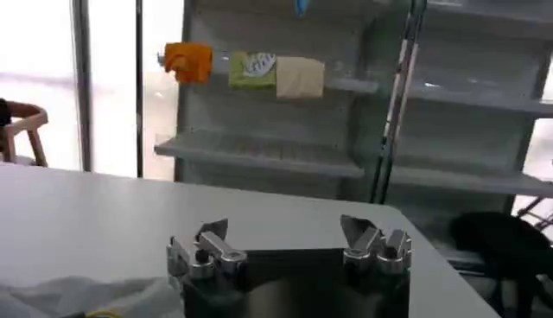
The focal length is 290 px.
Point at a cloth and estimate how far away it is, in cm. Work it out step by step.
Location: (300, 71)
Edges: (276, 77), (323, 77)
Size in pixels = 323 − 276 = 47 px
Physical size ≈ 18.6 cm
Distance = focal length × physical size / size in pixels = 290 × 18.6 / 47 = 114.8 cm
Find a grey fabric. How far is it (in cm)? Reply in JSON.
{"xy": [141, 298], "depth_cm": 32.6}
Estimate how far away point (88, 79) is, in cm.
173.8
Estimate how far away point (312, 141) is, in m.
1.583
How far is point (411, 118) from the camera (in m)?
1.531
